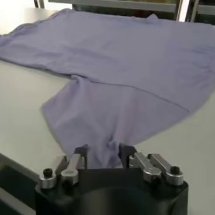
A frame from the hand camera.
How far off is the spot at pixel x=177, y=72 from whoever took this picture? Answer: About 0.347 m.
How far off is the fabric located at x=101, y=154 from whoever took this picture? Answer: About 0.252 m.
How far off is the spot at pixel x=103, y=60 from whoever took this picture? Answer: About 0.386 m.
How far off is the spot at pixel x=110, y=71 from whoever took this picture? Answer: About 0.357 m.
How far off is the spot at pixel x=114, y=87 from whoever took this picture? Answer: About 0.320 m.
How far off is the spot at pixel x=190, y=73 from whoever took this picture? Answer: About 0.341 m.
